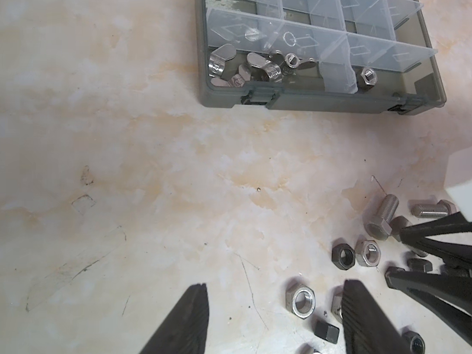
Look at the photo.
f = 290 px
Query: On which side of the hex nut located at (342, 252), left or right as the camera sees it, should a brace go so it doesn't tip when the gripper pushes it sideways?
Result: right
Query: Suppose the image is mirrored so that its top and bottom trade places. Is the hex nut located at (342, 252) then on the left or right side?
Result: right
